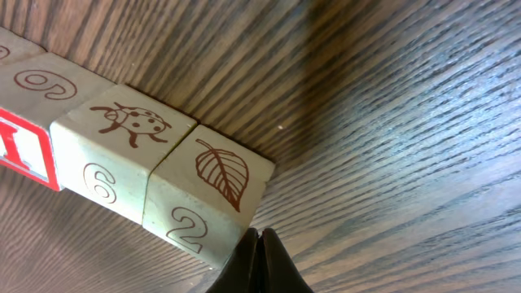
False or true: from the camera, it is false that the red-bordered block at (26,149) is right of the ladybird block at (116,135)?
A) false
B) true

B

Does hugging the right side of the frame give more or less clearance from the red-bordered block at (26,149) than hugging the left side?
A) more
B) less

A

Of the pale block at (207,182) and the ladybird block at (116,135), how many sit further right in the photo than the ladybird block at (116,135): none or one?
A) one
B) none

A

